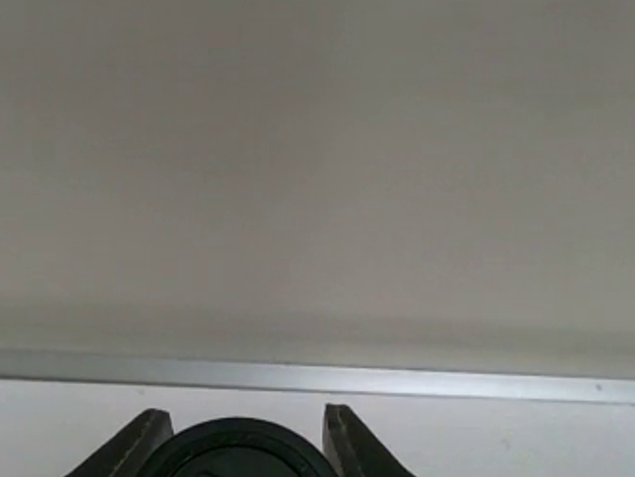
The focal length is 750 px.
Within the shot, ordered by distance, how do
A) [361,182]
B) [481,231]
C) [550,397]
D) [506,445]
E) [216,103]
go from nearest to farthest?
1. [216,103]
2. [361,182]
3. [481,231]
4. [506,445]
5. [550,397]

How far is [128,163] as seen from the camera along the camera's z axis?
0.399 meters

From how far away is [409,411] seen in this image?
0.511 m

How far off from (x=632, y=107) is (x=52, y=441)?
0.397 m

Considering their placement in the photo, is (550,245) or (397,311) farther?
(397,311)

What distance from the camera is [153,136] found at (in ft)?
1.261

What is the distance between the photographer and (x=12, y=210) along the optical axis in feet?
1.404

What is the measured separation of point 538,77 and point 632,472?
0.281 metres

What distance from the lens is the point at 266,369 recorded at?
21.12 inches

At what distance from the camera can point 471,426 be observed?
50.5cm

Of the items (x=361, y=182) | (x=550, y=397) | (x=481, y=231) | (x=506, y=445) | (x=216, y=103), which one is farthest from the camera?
(x=550, y=397)

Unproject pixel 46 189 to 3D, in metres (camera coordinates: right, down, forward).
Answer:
(-0.151, -0.027, 0.415)

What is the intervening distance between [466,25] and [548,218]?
0.468ft

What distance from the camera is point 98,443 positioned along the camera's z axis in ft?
1.586

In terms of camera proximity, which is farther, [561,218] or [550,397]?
[550,397]

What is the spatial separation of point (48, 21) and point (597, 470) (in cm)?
41.8

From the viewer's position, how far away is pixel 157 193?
41.9 centimetres

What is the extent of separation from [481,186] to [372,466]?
32.4cm

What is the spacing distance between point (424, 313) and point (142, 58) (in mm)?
263

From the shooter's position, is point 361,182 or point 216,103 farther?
point 361,182

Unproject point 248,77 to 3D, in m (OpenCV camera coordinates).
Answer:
(-0.032, -0.073, 0.356)

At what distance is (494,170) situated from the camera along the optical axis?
404 millimetres

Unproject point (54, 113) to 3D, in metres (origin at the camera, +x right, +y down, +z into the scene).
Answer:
(-0.130, -0.061, 0.371)
